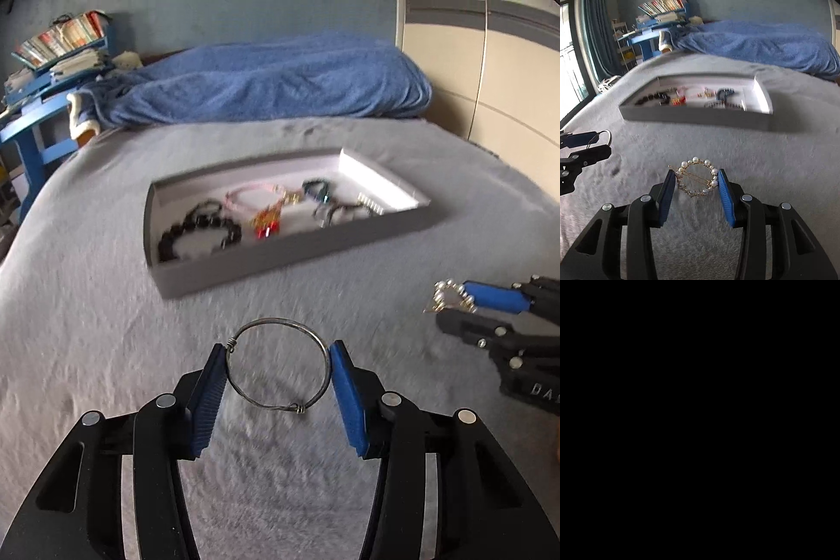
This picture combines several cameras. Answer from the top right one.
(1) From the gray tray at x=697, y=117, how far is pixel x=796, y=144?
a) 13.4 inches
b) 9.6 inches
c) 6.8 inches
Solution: c
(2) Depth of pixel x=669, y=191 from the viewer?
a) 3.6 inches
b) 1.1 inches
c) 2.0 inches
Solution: a
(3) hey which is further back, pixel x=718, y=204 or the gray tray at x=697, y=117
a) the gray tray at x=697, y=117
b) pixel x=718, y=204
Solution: a
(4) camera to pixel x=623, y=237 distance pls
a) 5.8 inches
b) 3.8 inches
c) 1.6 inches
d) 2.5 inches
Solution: b
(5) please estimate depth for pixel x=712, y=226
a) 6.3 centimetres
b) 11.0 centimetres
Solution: b
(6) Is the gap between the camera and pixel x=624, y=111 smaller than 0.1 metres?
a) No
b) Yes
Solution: a
